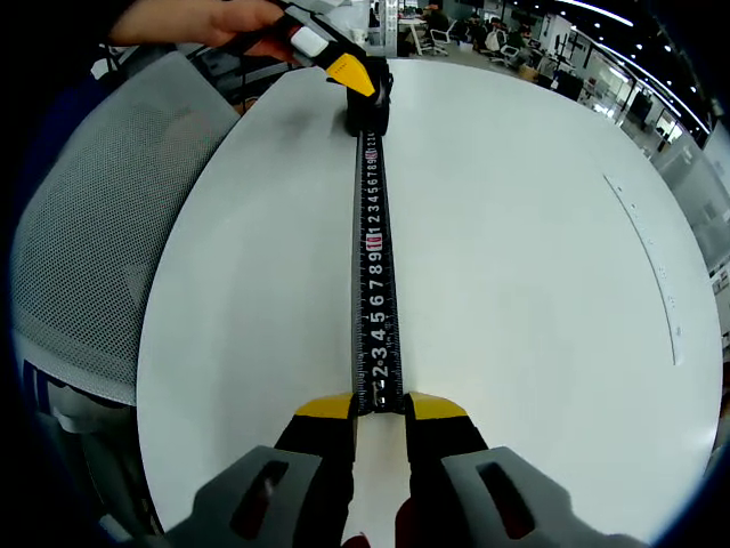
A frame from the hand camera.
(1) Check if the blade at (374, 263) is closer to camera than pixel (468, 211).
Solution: Yes.
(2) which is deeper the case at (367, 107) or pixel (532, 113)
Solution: Pixel (532, 113).
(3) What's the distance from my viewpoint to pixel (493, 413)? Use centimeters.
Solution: 12.1 centimeters.
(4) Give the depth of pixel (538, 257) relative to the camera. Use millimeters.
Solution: 166 millimeters.
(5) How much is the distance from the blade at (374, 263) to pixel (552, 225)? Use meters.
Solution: 0.176 meters.
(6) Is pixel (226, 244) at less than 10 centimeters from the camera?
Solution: No.
